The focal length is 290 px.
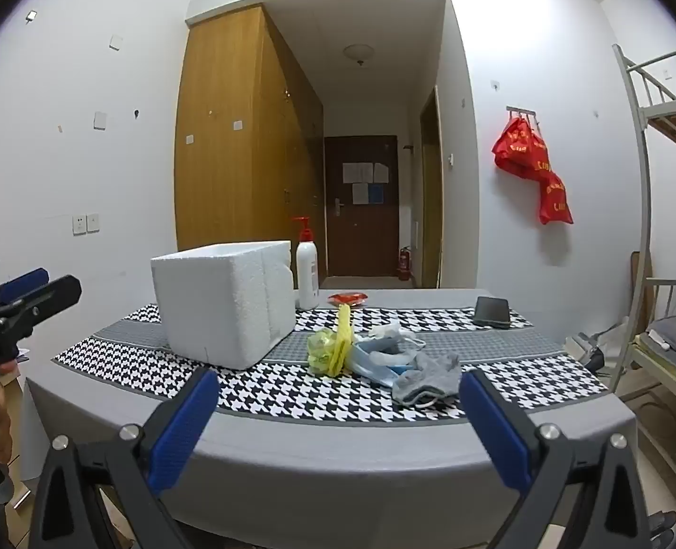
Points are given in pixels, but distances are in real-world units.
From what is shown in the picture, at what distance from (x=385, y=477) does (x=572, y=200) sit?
6.062 feet

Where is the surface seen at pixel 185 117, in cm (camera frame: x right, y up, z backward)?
(-102.9, 107.5, -155.7)

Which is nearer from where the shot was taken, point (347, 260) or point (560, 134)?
point (560, 134)

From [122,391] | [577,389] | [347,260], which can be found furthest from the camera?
[347,260]

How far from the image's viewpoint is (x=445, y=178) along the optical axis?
6.759 feet

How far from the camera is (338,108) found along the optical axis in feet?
12.434

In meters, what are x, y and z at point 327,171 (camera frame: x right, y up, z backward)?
(-0.150, 1.484, -4.015)

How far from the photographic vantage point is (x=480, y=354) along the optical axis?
397 millimetres

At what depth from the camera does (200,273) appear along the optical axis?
365 mm

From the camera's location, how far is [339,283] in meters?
3.874

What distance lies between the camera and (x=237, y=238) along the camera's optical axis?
1695 mm

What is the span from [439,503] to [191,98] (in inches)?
87.97

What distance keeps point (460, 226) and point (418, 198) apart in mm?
1636

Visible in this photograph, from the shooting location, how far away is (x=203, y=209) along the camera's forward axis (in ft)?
5.511

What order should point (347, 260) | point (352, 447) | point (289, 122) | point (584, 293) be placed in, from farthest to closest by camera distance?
1. point (347, 260)
2. point (289, 122)
3. point (584, 293)
4. point (352, 447)

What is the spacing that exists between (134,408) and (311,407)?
23.0 centimetres

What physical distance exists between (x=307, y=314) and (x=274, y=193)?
1611 millimetres

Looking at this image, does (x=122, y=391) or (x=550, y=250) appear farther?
(x=550, y=250)

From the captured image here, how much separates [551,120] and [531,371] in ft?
5.575

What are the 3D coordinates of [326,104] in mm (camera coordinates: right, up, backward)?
(-168, 2522, -3777)

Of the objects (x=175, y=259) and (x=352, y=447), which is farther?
(x=175, y=259)

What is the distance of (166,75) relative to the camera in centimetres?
134.0

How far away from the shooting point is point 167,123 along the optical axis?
1.487m
